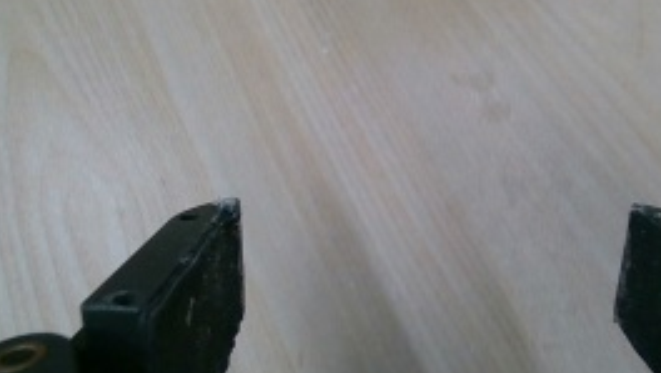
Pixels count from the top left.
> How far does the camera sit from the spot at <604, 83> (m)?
0.154
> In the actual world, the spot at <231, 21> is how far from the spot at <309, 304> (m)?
0.090
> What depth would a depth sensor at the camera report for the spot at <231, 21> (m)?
0.171
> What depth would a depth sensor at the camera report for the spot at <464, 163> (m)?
0.150
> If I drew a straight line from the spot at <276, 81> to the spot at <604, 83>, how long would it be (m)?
0.097
